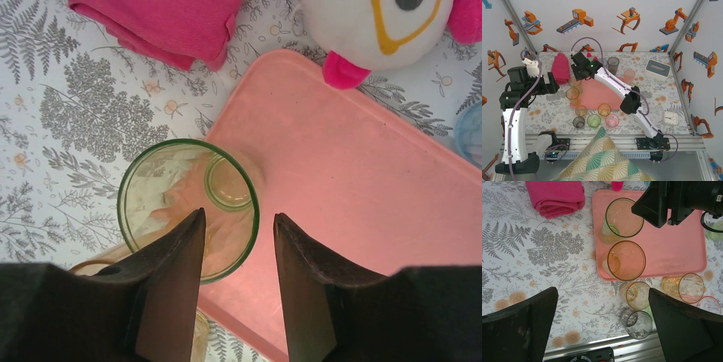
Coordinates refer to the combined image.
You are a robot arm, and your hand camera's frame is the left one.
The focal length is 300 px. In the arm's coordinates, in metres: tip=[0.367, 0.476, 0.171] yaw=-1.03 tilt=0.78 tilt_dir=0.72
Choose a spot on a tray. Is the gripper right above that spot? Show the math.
Tray: pixel (361, 174)
Where the gripper would land: (267, 183)
Gap right in the image ≈ 0.089 m
Gap up in the image ≈ 0.011 m
Image right, in the arm's axes = (cos(yaw), sin(yaw)) = (cos(-1.03), sin(-1.03)) = (0.515, -0.857)
Image up, in the arm's axes = (-sin(yaw), cos(yaw)) = (0.857, 0.515)
Move = gap right * image right + gap up * image up = 0.089 * (0.515, -0.857) + 0.011 * (0.857, 0.515) = (0.055, -0.071) m
New position = tip + move = (0.367, 0.476) + (0.055, -0.071) = (0.422, 0.405) m
Distance to move = sqrt(0.055^2 + (-0.071)^2) = 0.090 m
Lined up (within 0.02 m)? 0.090 >= 0.02, so no
